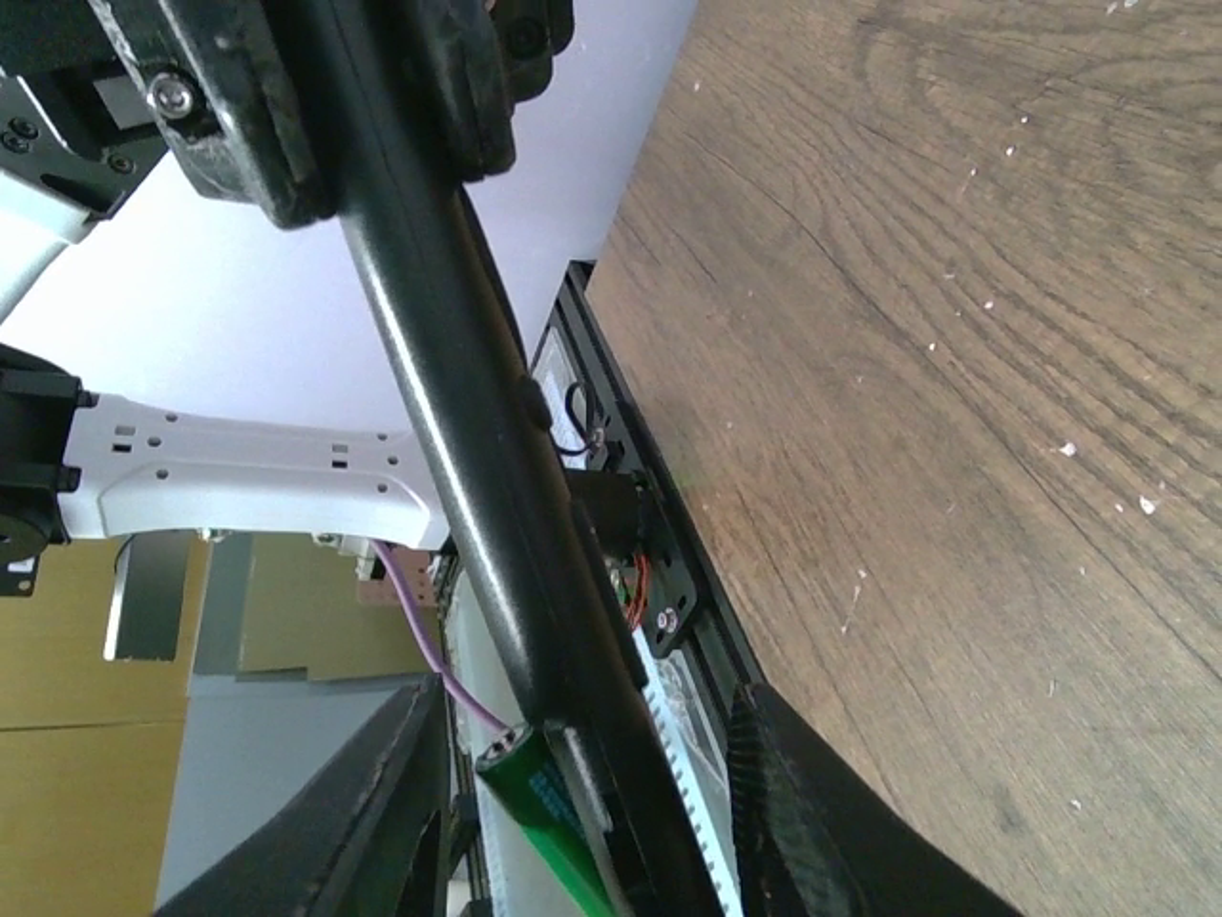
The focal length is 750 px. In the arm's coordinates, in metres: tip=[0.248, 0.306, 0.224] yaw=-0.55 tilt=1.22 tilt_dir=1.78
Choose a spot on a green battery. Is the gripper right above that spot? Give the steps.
Green battery: pixel (545, 814)
Spot straight below the gripper: (619, 727)
Gap right in the image ≈ 0.001 m
Gap up in the image ≈ -0.010 m
Image right, in the arm's axes = (cos(yaw), sin(yaw)) = (cos(-0.55), sin(-0.55)) = (0.853, -0.523)
Image up, in the arm's axes = (-sin(yaw), cos(yaw)) = (0.523, 0.853)
Move = gap right · image right + gap up · image up = 0.001 · (0.853, -0.523) + (-0.010) · (0.523, 0.853) = (-0.004, -0.009) m
New position = tip + move = (0.248, 0.306) + (-0.004, -0.009) = (0.244, 0.297) m
Length of the move = √((-0.004)² + (-0.009)²) = 0.010 m
Lined up (within 0.02 m)? 0.010 < 0.02, so yes
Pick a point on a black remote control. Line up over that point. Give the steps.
Black remote control: pixel (480, 423)
Spot straight below the gripper: (619, 727)
Gap right in the image ≈ 0.016 m (measured parallel to the ground, though from here the point appears left of the landing spot)
Gap up in the image ≈ 0.032 m
Image right, in the arm's axes = (cos(yaw), sin(yaw)) = (cos(-0.55), sin(-0.55)) = (0.853, -0.523)
Image up, in the arm's axes = (-sin(yaw), cos(yaw)) = (0.523, 0.853)
Move = gap right · image right + gap up · image up = 0.016 · (0.853, -0.523) + 0.032 · (0.523, 0.853) = (0.030, 0.019) m
New position = tip + move = (0.248, 0.306) + (0.030, 0.019) = (0.278, 0.325) m
Length of the move = √(0.030² + 0.019²) = 0.036 m
Lined up to begin with (within 0.02 m)? 0.036 ≥ 0.02, so no
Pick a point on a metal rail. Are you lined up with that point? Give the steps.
Metal rail: pixel (694, 549)
Spot straight below the gripper: (619, 727)
Gap right in the image ≈ -0.306 m (measured parallel to the ground, though from here the point appears right of the landing spot)
Gap up in the image ≈ 0.096 m
Image right, in the arm's axes = (cos(yaw), sin(yaw)) = (cos(-0.55), sin(-0.55)) = (0.853, -0.523)
Image up, in the arm's axes = (-sin(yaw), cos(yaw)) = (0.523, 0.853)
Move = gap right · image right + gap up · image up = -0.306 · (0.853, -0.523) + 0.096 · (0.523, 0.853) = (-0.211, 0.242) m
New position = tip + move = (0.248, 0.306) + (-0.211, 0.242) = (0.037, 0.548) m
Length of the move = √((-0.211)² + 0.242²) = 0.321 m
Lined up (within 0.02 m)? 0.321 ≥ 0.02, so no
